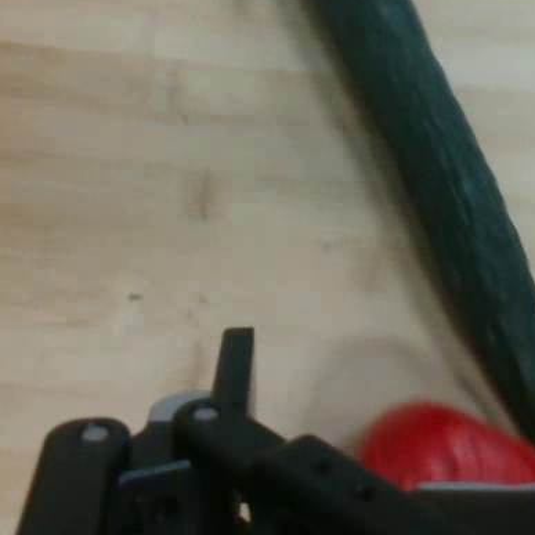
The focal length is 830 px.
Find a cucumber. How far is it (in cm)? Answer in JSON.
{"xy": [437, 148], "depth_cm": 33.7}
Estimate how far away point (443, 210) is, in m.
0.339
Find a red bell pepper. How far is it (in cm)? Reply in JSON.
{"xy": [454, 449], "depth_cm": 27.3}
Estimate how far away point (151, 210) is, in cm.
34.8
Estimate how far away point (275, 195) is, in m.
0.355
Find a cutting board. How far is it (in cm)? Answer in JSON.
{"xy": [134, 190], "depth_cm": 35.0}
